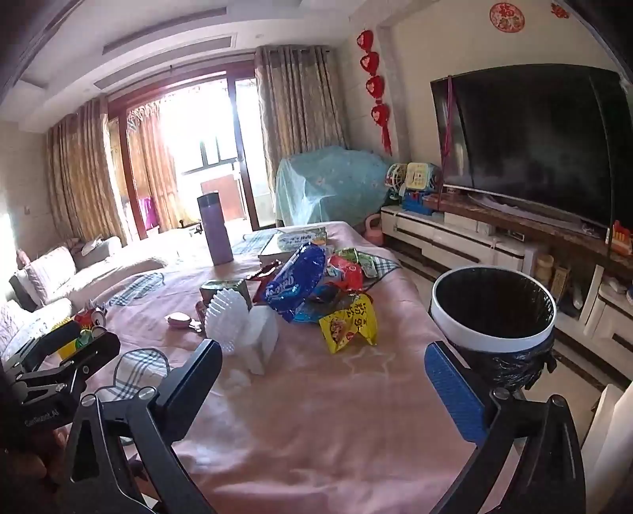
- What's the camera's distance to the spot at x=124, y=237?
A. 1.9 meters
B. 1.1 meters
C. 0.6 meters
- A
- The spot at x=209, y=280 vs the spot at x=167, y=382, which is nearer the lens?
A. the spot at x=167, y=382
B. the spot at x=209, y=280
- A
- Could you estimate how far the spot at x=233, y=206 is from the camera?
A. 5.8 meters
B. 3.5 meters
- B
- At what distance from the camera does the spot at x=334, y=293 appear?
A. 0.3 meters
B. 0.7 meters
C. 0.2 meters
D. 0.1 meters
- A
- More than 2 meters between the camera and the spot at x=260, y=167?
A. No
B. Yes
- B
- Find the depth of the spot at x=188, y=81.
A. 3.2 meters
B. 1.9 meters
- B
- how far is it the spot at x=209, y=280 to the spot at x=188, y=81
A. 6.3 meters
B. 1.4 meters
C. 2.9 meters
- C
